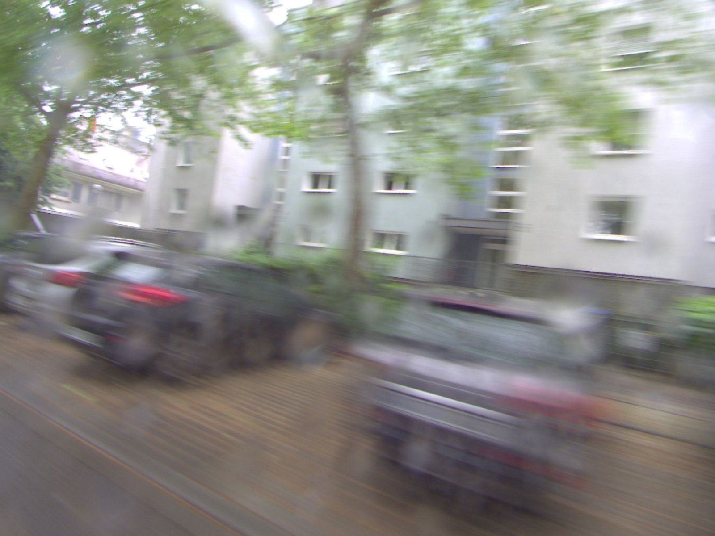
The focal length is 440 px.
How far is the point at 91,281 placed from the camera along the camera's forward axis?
200 inches

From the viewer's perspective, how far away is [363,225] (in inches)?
354

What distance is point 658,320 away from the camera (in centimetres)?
980

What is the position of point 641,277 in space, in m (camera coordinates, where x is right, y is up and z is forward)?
(8.92, -0.28, 13.31)

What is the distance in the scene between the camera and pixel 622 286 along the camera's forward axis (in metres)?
12.3

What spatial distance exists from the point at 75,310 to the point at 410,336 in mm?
3984

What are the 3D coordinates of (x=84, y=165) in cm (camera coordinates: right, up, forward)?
(-2209, 800, 3758)

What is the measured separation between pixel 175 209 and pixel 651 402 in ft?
87.5

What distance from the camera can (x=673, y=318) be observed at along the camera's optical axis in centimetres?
1078

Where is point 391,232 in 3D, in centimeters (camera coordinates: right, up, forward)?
(161, 159, 2066)

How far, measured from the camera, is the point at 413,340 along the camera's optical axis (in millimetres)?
2958

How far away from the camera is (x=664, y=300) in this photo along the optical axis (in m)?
11.6

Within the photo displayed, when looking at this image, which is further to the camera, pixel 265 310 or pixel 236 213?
pixel 236 213

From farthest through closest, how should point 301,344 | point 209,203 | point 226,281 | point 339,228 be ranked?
1. point 209,203
2. point 339,228
3. point 301,344
4. point 226,281

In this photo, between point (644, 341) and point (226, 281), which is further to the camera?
point (644, 341)

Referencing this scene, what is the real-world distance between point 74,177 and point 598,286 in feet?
126

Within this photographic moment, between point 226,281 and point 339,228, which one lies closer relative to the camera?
point 226,281

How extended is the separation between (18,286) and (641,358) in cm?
1238

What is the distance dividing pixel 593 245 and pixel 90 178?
3739 centimetres

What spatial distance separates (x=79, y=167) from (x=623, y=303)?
39335mm

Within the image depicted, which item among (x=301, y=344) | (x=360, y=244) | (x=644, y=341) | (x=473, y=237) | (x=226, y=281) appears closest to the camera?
(x=226, y=281)

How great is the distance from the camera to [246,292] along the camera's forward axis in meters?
6.06

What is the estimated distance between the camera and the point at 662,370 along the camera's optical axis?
1141cm
